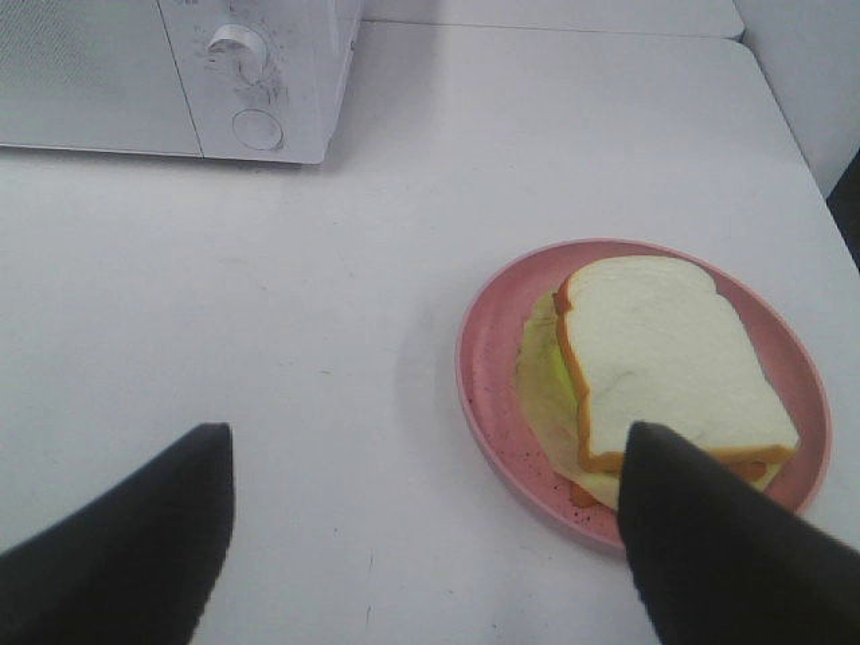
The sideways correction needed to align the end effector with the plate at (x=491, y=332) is 4.5 centimeters to the right.
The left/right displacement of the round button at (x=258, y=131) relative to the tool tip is 11.6 centimeters to the left.
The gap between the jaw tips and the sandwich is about 27.5 centimeters.
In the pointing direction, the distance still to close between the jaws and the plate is 28.6 centimeters.
